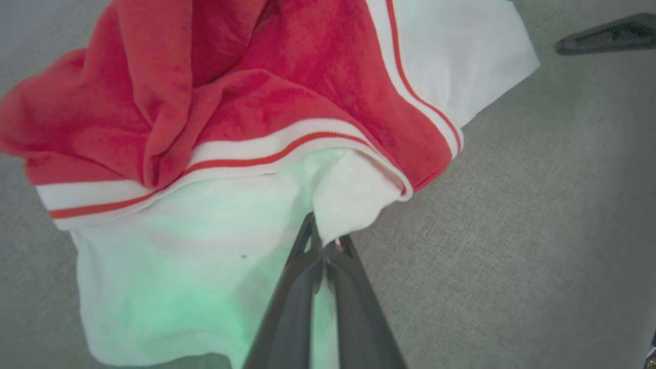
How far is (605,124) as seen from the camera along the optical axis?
174mm

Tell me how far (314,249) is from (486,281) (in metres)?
0.108

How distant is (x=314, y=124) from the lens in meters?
0.117

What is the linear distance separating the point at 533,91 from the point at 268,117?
7.06 inches

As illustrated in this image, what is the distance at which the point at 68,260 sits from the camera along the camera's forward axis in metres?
0.113

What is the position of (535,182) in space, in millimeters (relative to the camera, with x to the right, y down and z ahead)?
(129, 4, 152)

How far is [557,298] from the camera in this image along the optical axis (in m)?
0.138

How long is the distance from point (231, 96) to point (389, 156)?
8.3 centimetres

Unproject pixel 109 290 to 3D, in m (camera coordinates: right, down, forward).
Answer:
(-0.092, 0.049, 0.103)

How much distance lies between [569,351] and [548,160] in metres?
0.113

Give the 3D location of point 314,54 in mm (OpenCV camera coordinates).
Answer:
(-7, -65, 134)

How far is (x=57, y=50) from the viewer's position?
154 millimetres

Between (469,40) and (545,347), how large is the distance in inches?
7.19

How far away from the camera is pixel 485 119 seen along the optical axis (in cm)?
15.7

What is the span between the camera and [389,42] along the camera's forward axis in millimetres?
146

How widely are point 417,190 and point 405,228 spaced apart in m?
0.022

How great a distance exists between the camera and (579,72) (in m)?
0.182

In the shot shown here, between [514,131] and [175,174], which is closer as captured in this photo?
[175,174]

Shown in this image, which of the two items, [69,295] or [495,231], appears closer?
[69,295]

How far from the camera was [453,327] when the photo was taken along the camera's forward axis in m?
0.125
